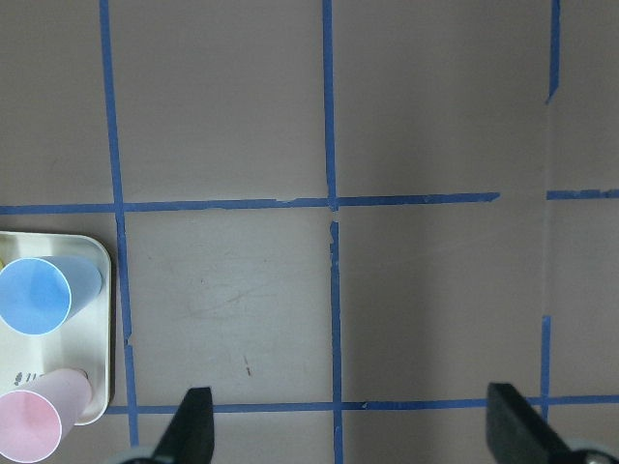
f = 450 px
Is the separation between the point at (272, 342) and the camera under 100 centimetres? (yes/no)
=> Yes.
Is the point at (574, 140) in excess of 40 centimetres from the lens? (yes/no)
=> Yes.
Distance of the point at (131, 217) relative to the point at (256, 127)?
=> Close to 17.5 centimetres.
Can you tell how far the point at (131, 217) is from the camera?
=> Its depth is about 50.7 centimetres.
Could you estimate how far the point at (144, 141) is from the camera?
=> Close to 49.7 centimetres.
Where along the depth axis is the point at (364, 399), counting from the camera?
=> Close to 52.7 centimetres.
